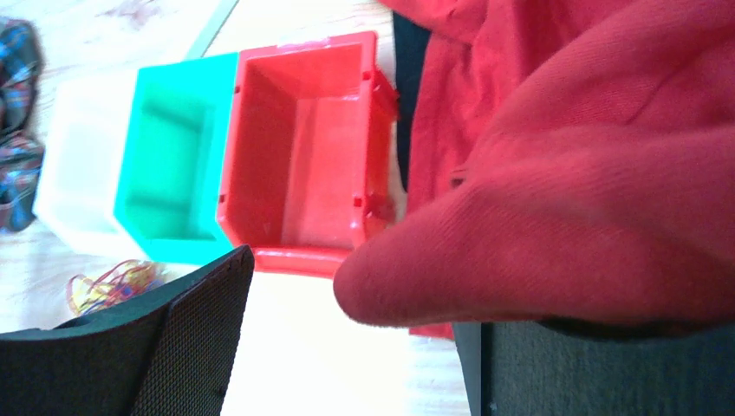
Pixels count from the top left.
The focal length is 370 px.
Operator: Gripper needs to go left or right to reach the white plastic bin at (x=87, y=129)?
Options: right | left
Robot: left
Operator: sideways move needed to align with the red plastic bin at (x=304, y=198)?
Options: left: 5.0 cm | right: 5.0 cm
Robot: left: 5.0 cm
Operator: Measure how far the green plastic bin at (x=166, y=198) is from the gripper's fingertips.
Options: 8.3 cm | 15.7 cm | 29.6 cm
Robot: 29.6 cm
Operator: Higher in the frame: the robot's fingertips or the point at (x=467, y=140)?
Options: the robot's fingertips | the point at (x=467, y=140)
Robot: the point at (x=467, y=140)
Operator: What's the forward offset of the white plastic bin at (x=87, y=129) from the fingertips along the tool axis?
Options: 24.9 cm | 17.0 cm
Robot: 24.9 cm
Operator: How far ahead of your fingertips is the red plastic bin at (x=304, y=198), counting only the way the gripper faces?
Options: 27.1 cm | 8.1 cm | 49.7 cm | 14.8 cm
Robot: 14.8 cm
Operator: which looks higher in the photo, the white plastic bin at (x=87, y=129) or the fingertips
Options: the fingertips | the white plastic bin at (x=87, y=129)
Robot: the white plastic bin at (x=87, y=129)
